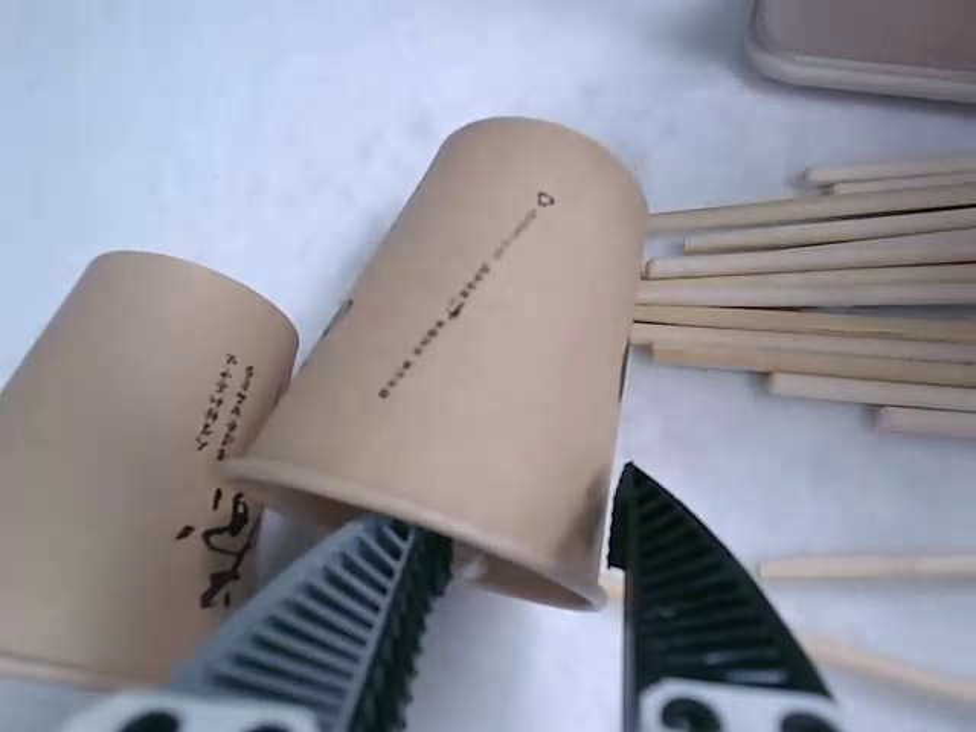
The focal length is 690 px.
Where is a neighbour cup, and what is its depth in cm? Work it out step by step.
Location: (139, 443)
Edges: (87, 685), (170, 258)
Size in pixels = sqrt((170 - 87)**2 + (685 - 258)**2) = 435 px
Actual size ~ 7.6 cm
Depth = focal length * actual size / size in pixels = 690 * 7.6 / 435 = 12.1 cm
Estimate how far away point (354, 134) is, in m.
0.192
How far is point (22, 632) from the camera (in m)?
0.106
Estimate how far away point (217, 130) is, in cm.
20.0
